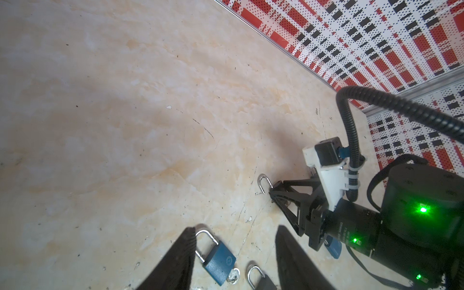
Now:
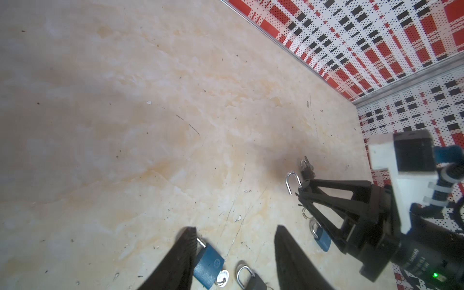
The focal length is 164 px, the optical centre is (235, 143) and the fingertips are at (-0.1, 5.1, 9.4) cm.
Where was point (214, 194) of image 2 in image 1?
[226, 194]
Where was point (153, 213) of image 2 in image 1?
[171, 209]
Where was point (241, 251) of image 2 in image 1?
[252, 251]
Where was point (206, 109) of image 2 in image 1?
[219, 114]
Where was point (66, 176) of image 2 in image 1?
[97, 171]
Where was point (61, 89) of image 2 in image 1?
[96, 94]
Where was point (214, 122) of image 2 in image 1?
[227, 126]
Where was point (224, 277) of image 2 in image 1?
[236, 275]
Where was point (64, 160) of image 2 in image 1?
[96, 156]
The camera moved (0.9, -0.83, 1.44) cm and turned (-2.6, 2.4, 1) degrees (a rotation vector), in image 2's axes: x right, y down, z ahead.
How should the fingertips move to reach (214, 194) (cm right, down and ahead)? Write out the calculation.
In image 1: (226, 194)
Lens distortion: small
Corrected for the turn = (226, 194) rotated by (2.6, -2.4, -1) degrees = (220, 186)
Parallax in y = 186 − 194 = -8 px, too small to triangulate
Depth ≈ 26.1 cm
Right of the camera ≈ -3.3 cm
Down from the camera ≈ 7.6 cm
Offset = (right, down, depth) − fingertips = (-3.3, 7.6, 26.1) − (-0.1, 5.1, 9.4) = (-3.2, 2.5, 16.7) cm
Between the fingers? no
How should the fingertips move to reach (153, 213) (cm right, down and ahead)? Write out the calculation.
In image 1: (171, 209)
Lens distortion: small
Corrected for the turn = (171, 209) rotated by (2.6, -2.4, -1) degrees = (165, 203)
Parallax in x = 165 − 153 = 12 px
Pixels from centre = 165 − 235 = -70 px
Depth = (focal length × move right − pixels from centre × move ahead) / parallax = (164 × 0.9 − (-70) × 1.44) / 12 = (147.6 − (-100.8)) / 12 = 248.4 / 12 = 20.7 cm
Right of the camera ≈ -10.4 cm
Down from the camera ≈ 8.3 cm
Offset = (right, down, depth) − fingertips = (-10.4, 8.3, 20.7) − (-0.1, 5.1, 9.4) = (-10.3, 3.2, 11.3) cm
Between the fingers? no
